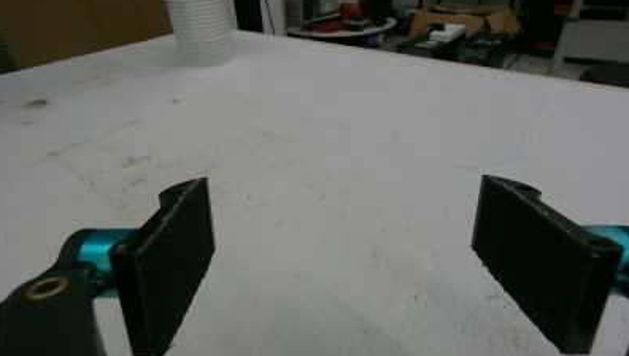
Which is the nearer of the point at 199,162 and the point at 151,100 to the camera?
the point at 199,162

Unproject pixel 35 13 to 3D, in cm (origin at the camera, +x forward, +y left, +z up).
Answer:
(139.7, 115.4, 68.1)

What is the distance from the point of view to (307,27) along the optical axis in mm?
2233

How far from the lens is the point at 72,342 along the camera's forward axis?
0.04 m

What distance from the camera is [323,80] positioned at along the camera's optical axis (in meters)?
0.38

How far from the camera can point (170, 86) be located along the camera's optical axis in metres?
0.38

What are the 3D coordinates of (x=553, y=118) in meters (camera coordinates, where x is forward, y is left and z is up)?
(0.276, -0.189, 0.047)

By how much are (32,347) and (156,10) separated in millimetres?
2171

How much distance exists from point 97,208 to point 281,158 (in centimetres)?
12.1

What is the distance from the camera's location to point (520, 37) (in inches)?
85.37

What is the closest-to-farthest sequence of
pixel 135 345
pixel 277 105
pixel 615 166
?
pixel 135 345, pixel 615 166, pixel 277 105

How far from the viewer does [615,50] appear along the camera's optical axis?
191.5cm

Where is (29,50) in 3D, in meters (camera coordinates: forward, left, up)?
(1.413, 1.196, 0.537)

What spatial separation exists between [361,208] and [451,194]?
0.06 meters

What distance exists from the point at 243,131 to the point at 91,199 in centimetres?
12.0

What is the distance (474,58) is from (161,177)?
1.47 meters

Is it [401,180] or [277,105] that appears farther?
[277,105]

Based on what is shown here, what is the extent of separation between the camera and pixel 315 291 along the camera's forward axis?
15.3cm

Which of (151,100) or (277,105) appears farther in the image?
(151,100)

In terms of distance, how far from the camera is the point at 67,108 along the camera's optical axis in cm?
34.4

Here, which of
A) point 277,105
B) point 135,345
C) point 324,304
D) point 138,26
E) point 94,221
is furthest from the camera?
point 138,26

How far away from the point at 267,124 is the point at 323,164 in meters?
0.08

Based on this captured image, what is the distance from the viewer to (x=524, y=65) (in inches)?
79.53
